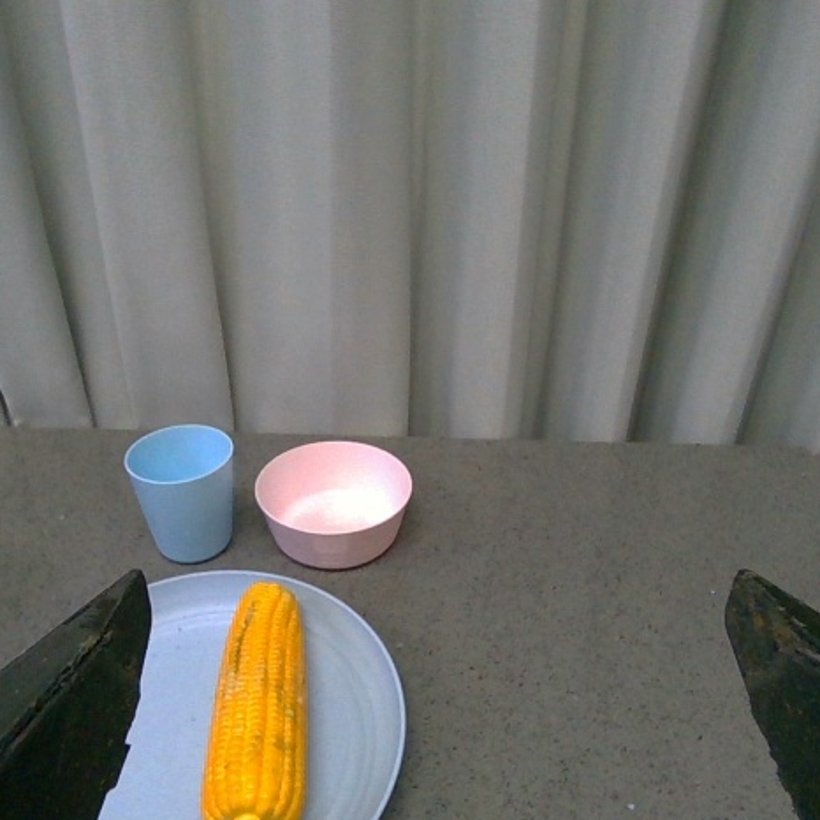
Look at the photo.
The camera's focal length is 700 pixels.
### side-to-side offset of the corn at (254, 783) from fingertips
left by 6.1 centimetres

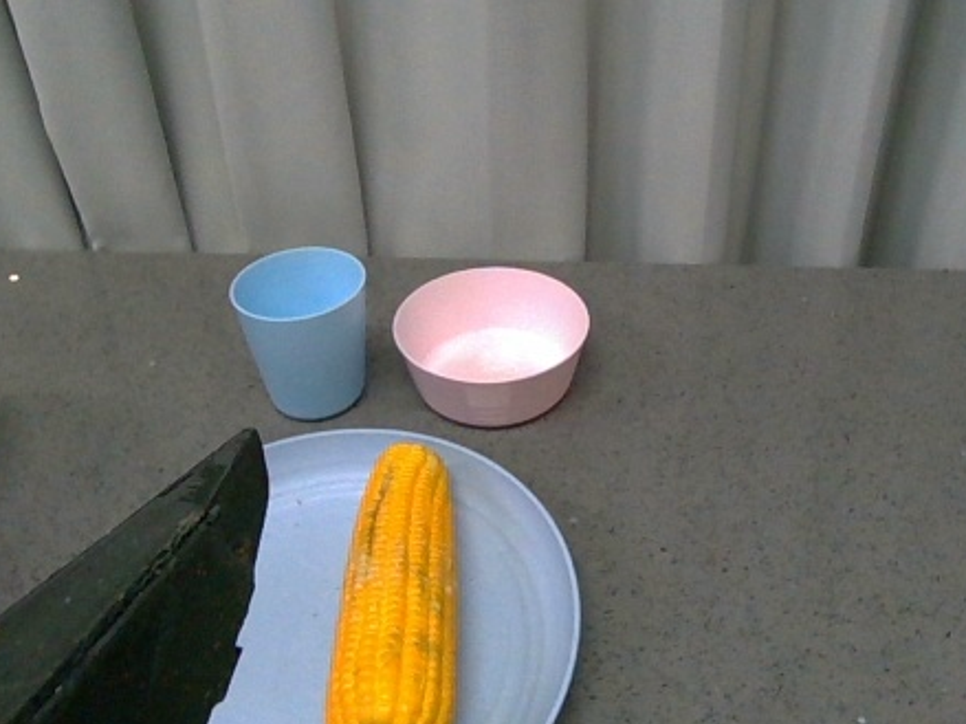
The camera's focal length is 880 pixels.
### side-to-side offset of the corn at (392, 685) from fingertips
left by 6.3 centimetres

